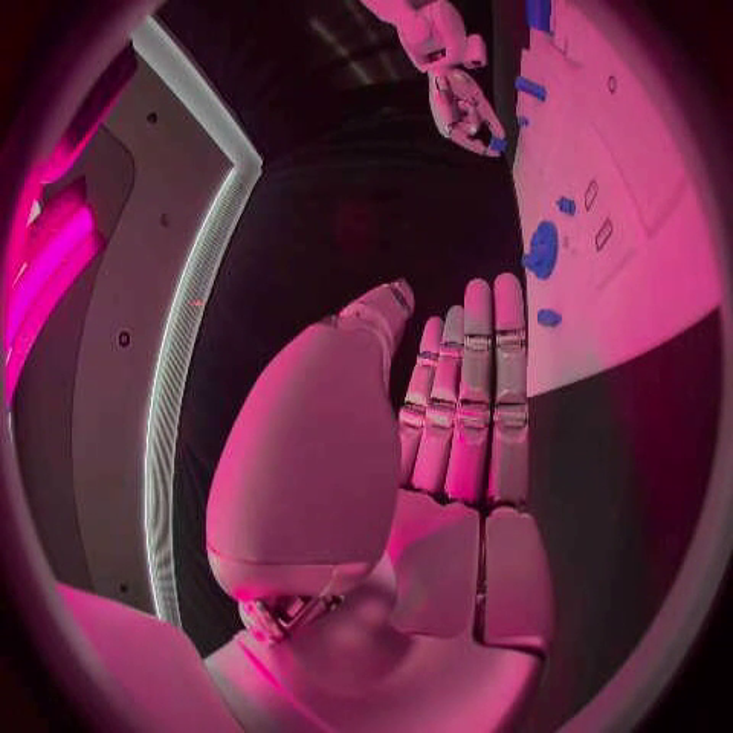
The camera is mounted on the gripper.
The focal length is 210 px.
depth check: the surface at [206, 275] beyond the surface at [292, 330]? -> Yep
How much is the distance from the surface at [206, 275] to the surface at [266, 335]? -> 0.690 m
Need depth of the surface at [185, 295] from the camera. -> 0.911 m
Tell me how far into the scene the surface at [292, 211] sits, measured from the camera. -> 0.901 m
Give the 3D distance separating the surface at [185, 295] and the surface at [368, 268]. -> 1.096 m
